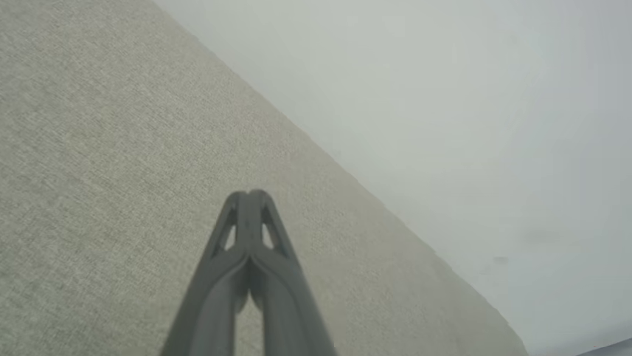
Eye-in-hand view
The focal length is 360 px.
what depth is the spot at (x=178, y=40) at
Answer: Maybe 0.357 meters.
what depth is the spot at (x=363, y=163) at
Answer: Maybe 0.735 meters.
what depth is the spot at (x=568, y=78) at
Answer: Maybe 0.650 meters.
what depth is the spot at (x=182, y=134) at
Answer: Maybe 0.265 meters.
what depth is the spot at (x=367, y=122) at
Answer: Maybe 0.685 meters.
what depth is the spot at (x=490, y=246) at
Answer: Maybe 0.862 meters.
